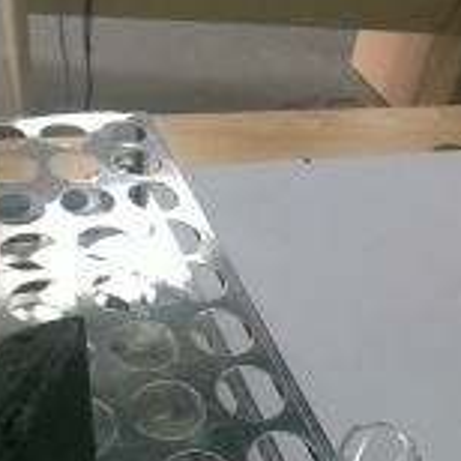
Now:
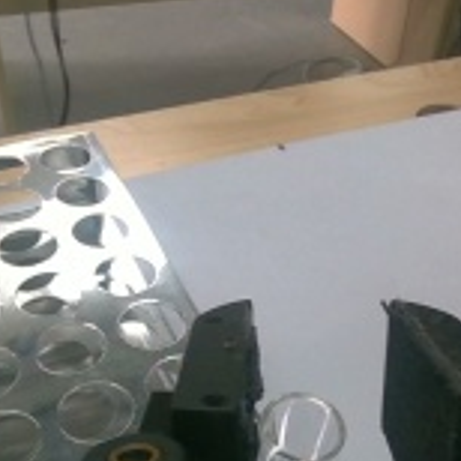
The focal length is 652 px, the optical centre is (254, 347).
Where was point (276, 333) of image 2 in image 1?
[291, 323]
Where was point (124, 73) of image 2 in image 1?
[145, 85]
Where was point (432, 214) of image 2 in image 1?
[442, 238]
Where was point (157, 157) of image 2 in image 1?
[189, 155]
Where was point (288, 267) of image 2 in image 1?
[306, 267]
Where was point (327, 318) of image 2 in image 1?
[339, 316]
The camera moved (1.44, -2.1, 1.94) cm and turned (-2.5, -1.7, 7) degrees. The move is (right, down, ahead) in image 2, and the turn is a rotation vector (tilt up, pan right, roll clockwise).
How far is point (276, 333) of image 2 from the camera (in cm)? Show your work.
In image 1: (291, 323)
Lens distortion: small
Without the rotation = (291, 323) rotated by (2.5, 1.7, -7) degrees = (306, 289)
Parallax in y = 289 - 333 = -44 px
Pixels from centre = 289 - 347 = -58 px
Depth = (focal length * move down - pixels from centre * move ahead) / parallax = (652 * (-2.1) - (-58) * 1.94) / (-44) = (-1369.2 - (-112.52)) / (-44) = -1256.68 / (-44) = 28.6 cm
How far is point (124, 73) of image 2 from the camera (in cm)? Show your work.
In image 1: (145, 85)
Lens distortion: small
Without the rotation = (145, 85) rotated by (2.5, 1.7, -7) degrees = (130, 67)
Parallax in x = 130 - 124 = 6 px, too small to triangulate
Estimated depth ≈ 187.5 cm
